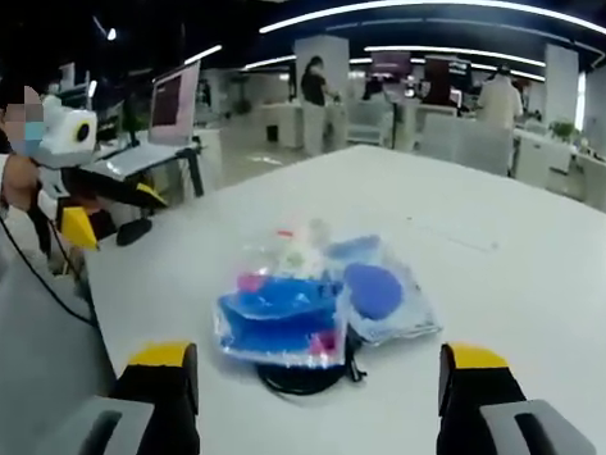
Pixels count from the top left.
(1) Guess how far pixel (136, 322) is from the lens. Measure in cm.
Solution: It's roughly 33 cm from the lens.
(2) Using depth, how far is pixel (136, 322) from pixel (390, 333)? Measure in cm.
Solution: Close to 35 cm.
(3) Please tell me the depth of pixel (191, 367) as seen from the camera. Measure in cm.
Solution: It's about 9 cm away.
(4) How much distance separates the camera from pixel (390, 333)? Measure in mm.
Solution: I'd estimate 278 mm.
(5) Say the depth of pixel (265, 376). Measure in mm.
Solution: I'd say 253 mm.
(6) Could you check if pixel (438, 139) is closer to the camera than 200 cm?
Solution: yep
